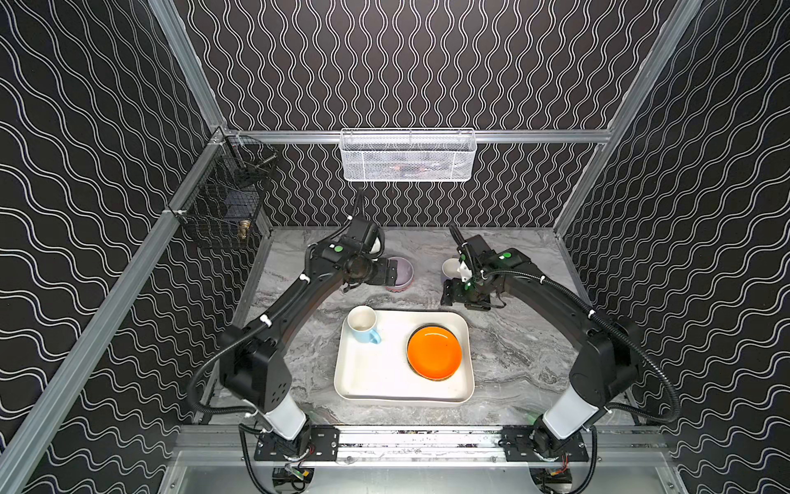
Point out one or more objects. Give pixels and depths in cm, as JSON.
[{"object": "white wire mesh basket", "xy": [407, 155], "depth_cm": 61.7}, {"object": "aluminium frame corner post", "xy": [170, 24], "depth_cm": 71.5}, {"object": "aluminium base rail", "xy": [363, 446], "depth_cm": 77.0}, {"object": "black wire basket", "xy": [222, 205], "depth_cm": 96.6}]
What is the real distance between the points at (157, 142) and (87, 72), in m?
0.176
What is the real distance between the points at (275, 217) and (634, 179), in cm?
121.6
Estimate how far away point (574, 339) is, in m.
0.489
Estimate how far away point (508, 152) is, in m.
1.017
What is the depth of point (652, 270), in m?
0.797
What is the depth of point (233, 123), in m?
0.930
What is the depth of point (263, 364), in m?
0.426
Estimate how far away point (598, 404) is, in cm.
47.5
